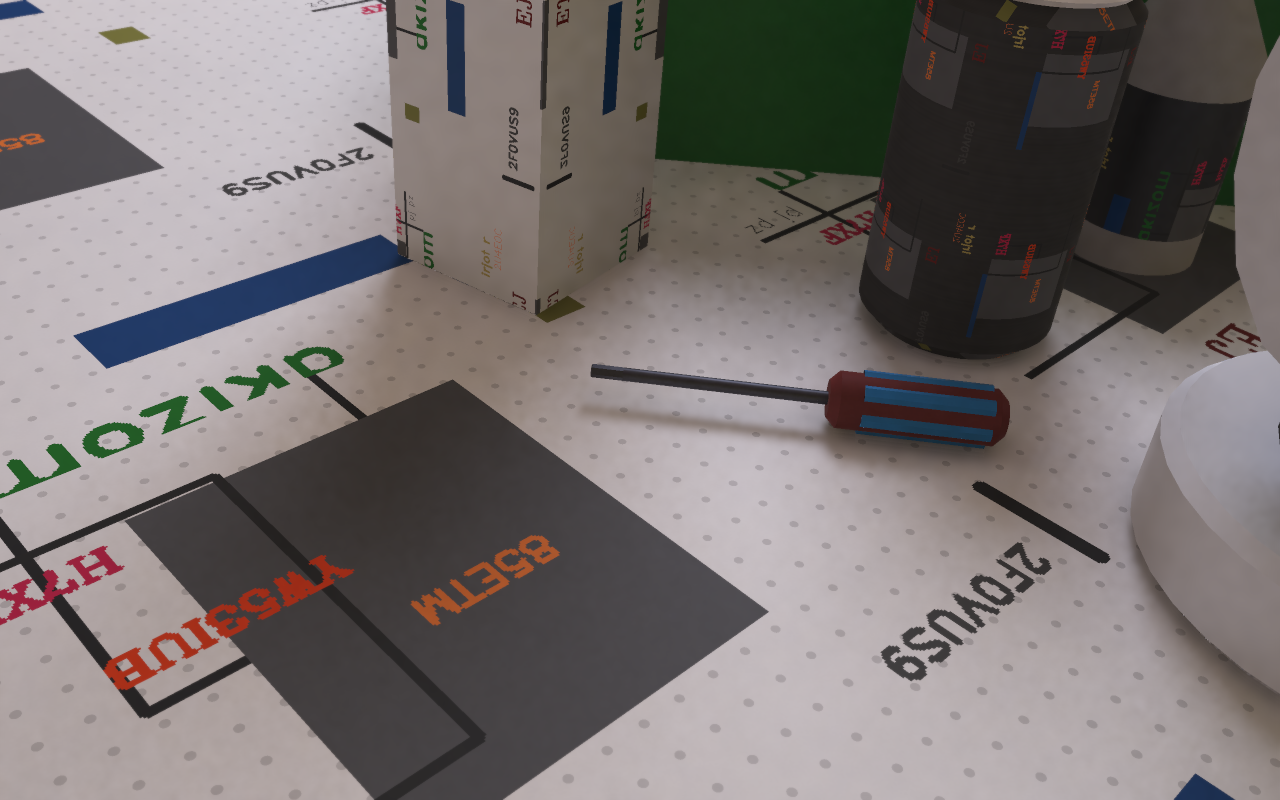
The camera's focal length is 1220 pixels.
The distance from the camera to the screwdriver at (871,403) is 36.7 centimeters.
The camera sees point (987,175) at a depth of 37.5 centimeters.
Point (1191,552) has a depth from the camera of 31.2 centimeters.
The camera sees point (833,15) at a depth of 49.7 centimeters.
